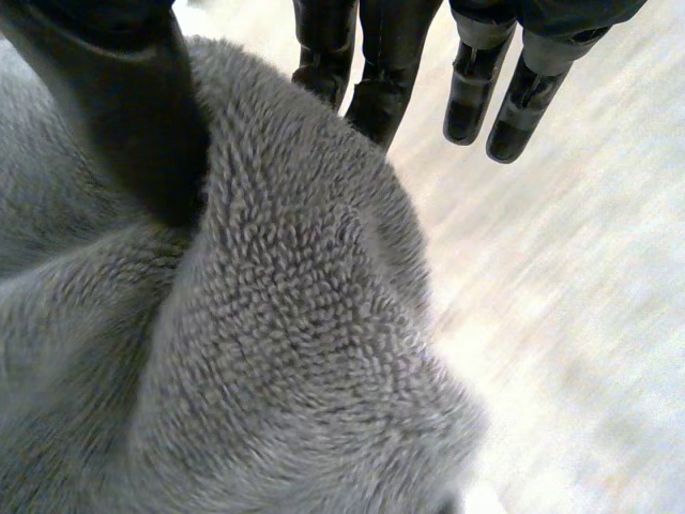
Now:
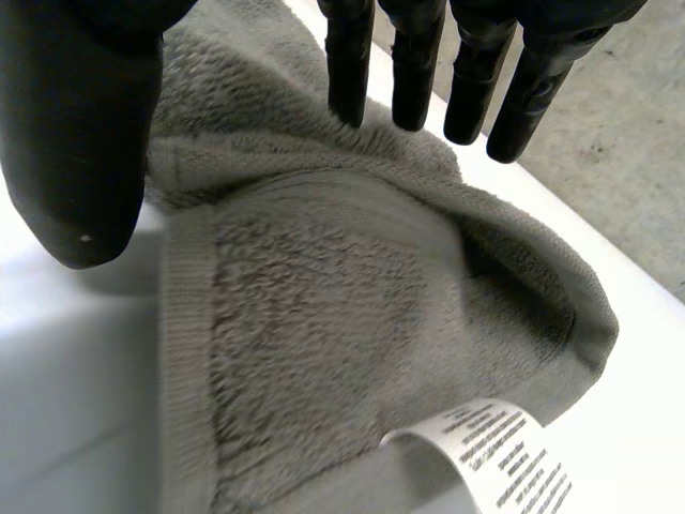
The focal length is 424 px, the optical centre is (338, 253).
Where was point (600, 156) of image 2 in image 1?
[452, 325]
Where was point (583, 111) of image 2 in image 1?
[445, 274]
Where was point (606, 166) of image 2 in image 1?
[454, 337]
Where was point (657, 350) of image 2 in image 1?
out of view
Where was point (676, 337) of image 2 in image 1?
out of view
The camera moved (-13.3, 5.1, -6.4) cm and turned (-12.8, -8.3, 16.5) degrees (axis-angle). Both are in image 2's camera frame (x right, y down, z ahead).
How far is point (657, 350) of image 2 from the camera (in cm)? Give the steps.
In image 1: out of view, so can't triangulate
Depth by eye ≈ 38.6 cm
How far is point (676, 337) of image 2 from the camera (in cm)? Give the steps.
In image 1: out of view, so can't triangulate
Depth by eye ≈ 43.0 cm
